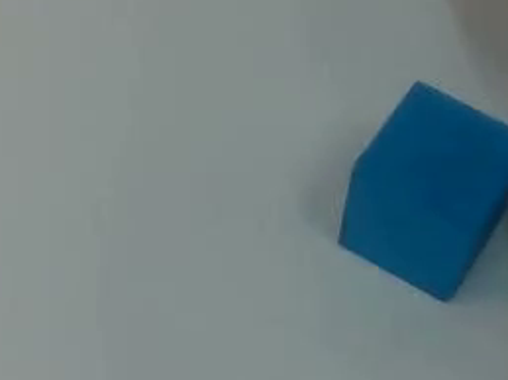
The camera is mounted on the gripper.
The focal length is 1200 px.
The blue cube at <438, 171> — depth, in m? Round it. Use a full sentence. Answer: In camera coordinates, the blue cube at <438, 171> has a depth of 0.42m.
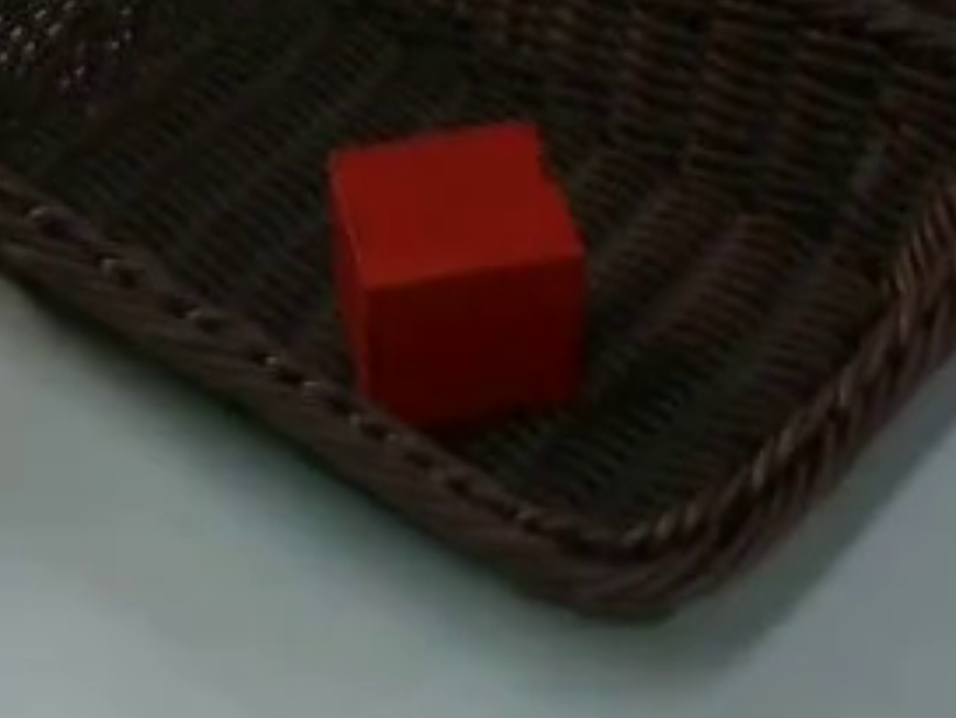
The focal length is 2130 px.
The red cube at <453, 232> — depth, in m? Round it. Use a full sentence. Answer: In camera coordinates, the red cube at <453, 232> has a depth of 0.48m.
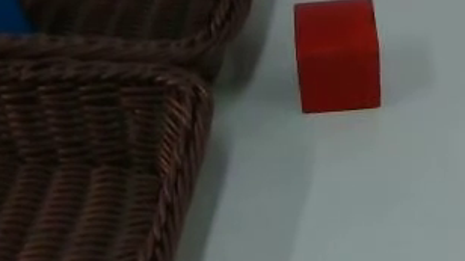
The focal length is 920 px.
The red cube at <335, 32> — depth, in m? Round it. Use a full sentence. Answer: In camera coordinates, the red cube at <335, 32> has a depth of 0.55m.
